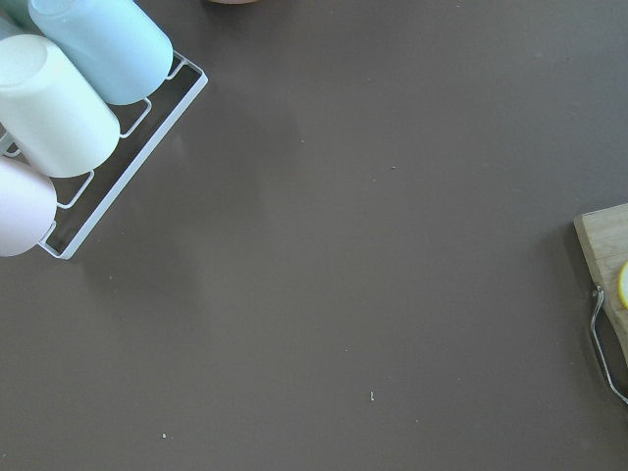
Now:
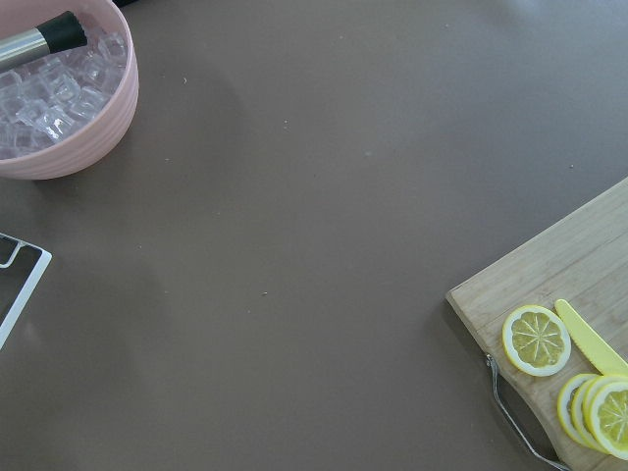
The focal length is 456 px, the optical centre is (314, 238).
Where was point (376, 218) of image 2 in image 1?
[526, 124]
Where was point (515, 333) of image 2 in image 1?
out of view
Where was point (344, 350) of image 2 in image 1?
[455, 241]
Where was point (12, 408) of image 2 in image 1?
[153, 204]
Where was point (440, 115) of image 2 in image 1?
out of view
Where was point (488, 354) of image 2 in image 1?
[598, 285]
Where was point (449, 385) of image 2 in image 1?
[548, 302]
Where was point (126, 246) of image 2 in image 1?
[275, 89]
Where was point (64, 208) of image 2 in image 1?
[226, 38]
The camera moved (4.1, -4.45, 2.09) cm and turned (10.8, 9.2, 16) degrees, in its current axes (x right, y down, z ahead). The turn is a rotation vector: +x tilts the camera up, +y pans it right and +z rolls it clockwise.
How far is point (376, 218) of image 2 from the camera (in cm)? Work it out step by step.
In image 1: (526, 124)
Lens distortion: small
Without the rotation = (526, 124) rotated by (-10.8, -9.2, -16) degrees = (413, 176)
Shift in y = 176 - 218 = -42 px
Pixels from centre = 176 - 238 = -62 px
Depth = (focal length × move down - pixels from centre × move ahead) / shift = (456 × (-4.45) - (-62) × 2.09) / (-42) = (-2029.2 - (-129.58)) / (-42) = -1899.62 / (-42) = 45.2 cm
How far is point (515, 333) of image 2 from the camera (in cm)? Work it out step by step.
In image 1: out of view, so can't triangulate
Depth by eye ≈ 38.9 cm
